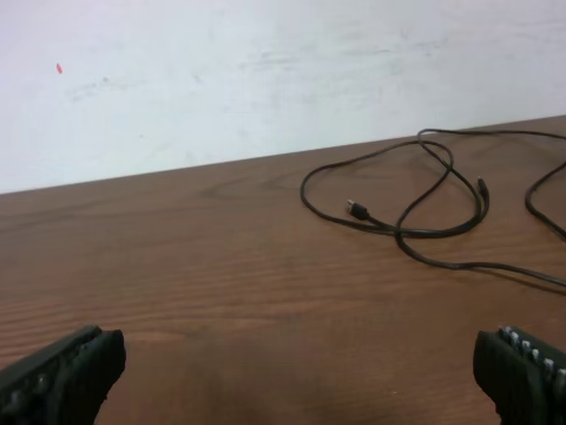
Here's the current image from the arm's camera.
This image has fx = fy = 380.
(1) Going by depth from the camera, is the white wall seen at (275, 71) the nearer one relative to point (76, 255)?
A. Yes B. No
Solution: B. No
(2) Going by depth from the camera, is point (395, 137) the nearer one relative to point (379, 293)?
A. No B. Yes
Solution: A. No
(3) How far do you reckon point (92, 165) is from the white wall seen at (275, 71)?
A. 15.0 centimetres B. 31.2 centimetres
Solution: B. 31.2 centimetres
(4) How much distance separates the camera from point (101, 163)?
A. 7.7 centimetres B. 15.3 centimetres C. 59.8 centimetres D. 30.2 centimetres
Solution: C. 59.8 centimetres
